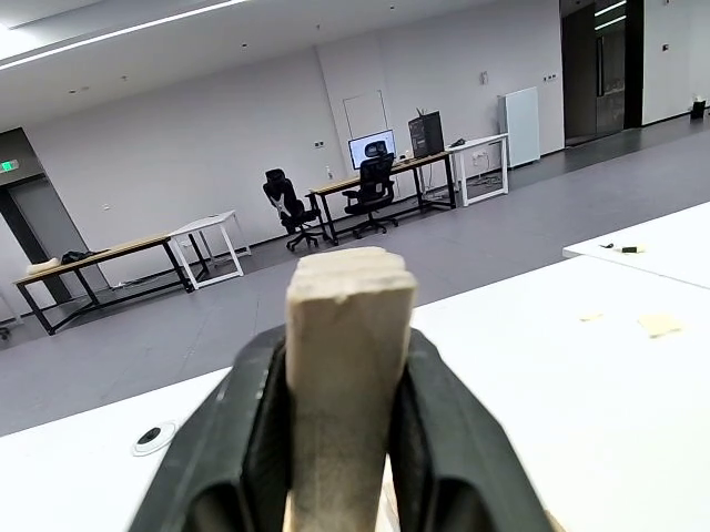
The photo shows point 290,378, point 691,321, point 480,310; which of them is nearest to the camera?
point 290,378

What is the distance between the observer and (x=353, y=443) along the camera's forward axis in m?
0.072

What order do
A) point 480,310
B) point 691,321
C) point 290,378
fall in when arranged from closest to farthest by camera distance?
point 290,378, point 691,321, point 480,310

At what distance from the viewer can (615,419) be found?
0.258 metres

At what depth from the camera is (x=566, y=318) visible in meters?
0.383

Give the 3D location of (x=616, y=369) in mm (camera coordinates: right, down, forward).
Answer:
(238, 68, 301)

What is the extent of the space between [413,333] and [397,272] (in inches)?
0.76

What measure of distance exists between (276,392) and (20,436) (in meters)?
0.601

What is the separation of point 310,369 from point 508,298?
0.441m

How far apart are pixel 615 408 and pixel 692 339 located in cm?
12.4

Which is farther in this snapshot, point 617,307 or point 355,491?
point 617,307

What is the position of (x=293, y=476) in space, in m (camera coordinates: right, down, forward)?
(-0.012, 0.039, 0.073)

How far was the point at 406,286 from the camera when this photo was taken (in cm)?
6.2

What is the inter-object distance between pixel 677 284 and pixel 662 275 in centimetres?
2.6

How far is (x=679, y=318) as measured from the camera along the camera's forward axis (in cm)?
33.7

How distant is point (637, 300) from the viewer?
0.380 m

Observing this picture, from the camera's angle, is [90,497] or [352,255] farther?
[90,497]

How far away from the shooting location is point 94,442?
1.309ft

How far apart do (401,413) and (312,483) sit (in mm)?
27

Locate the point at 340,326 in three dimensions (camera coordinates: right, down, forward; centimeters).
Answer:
(-0.2, 0.6, 6.2)

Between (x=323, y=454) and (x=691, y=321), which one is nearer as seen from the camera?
(x=323, y=454)

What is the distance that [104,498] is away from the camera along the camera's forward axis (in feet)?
1.066

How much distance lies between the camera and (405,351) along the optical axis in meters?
0.066
